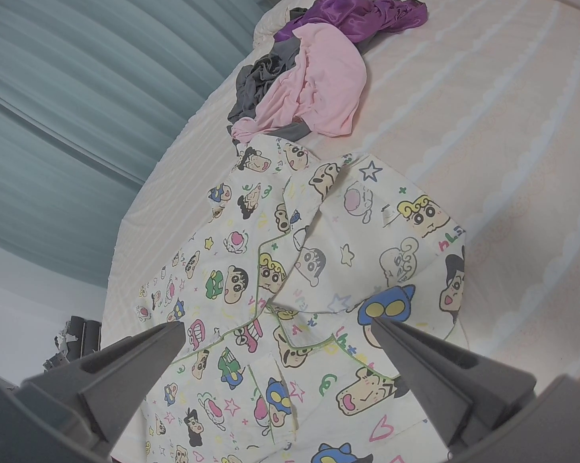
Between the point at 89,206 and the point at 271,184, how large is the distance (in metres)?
1.893

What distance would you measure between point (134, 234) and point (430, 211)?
1.059 meters

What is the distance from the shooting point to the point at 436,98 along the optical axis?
0.197m

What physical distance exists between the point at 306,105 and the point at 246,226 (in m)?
0.226

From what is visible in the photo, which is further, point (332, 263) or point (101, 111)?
point (101, 111)

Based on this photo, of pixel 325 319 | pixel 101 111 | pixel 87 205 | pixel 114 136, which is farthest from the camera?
pixel 87 205

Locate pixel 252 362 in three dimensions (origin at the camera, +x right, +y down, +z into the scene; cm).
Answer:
(-4.2, 15.4, 21.6)

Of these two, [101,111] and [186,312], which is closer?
[186,312]

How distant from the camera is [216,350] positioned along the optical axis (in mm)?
255

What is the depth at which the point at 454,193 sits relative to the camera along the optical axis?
6.34 inches

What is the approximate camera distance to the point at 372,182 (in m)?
0.216

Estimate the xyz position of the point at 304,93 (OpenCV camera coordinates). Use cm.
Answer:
(2.7, -22.6, 29.9)

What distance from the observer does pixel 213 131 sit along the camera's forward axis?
618 mm

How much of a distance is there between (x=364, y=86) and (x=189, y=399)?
56.5 centimetres

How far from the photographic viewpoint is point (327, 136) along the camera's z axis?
0.286m

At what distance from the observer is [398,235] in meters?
0.184

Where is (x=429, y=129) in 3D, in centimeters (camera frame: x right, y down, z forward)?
(16.1, -11.2, 19.4)

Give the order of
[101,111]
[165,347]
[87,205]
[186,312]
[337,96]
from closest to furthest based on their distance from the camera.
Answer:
[165,347] → [337,96] → [186,312] → [101,111] → [87,205]

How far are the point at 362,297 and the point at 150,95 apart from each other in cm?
159.7

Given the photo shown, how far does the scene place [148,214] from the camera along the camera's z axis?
753 mm

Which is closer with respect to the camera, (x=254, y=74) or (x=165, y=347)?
(x=165, y=347)

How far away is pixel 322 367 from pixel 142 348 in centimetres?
15.9

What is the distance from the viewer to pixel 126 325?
20.16 inches
